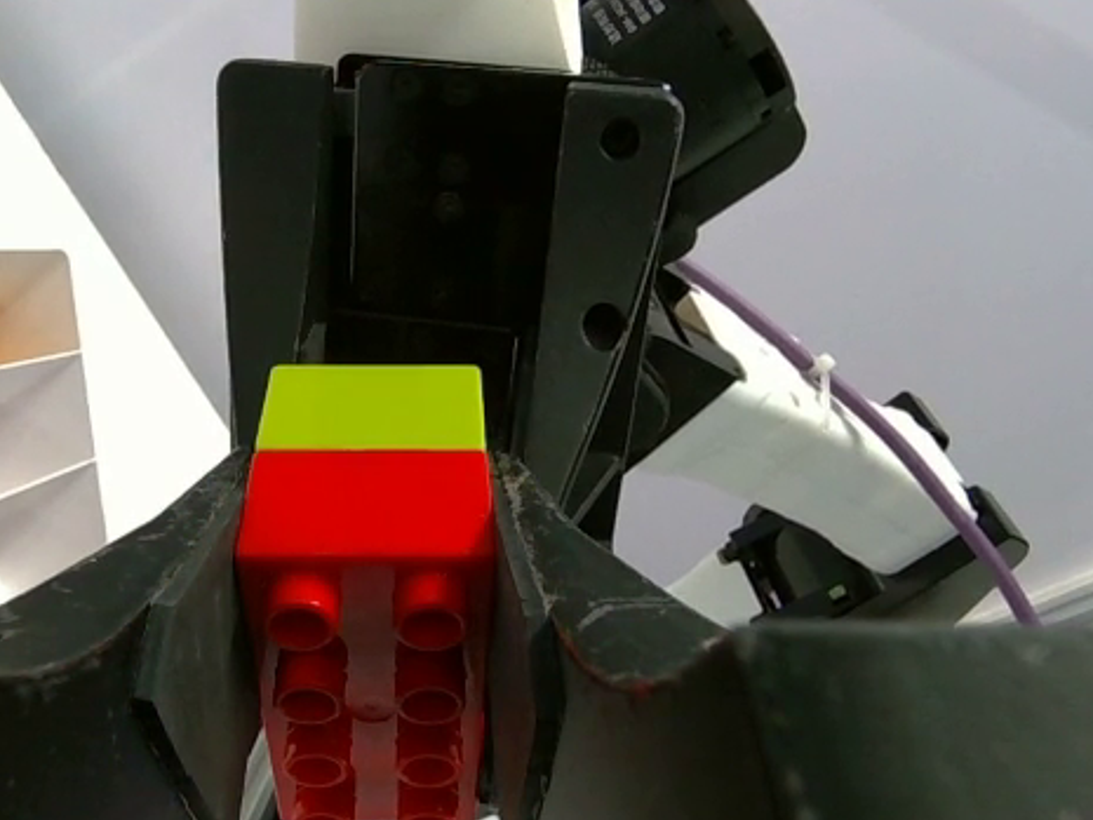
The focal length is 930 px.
(1) Can you estimate how long the lime green lego located at (320, 405) is?
Solution: 3.1 centimetres
(2) Which object, the red lego located at (367, 546) or the lime green lego located at (320, 405), has more distance to the camera?
Solution: The lime green lego
